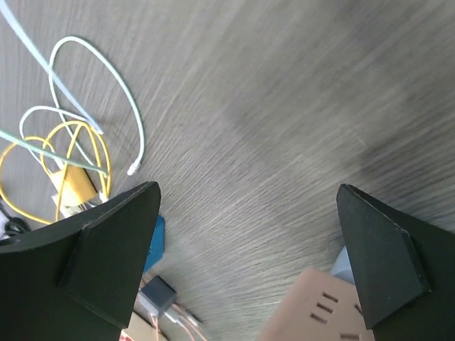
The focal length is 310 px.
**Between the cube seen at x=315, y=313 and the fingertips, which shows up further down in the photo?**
The cube seen at x=315, y=313.

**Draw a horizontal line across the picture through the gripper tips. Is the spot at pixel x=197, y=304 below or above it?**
Below.

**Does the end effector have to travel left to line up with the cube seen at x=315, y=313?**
No.

